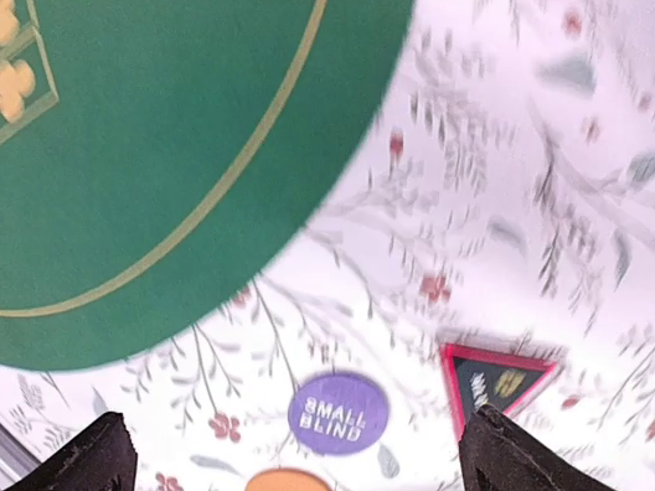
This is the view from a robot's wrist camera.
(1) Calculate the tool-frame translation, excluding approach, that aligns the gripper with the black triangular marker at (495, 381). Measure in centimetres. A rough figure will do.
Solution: It's 9 cm right and 5 cm down.
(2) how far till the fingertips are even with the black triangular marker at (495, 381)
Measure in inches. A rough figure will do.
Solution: I'd say 2 in.
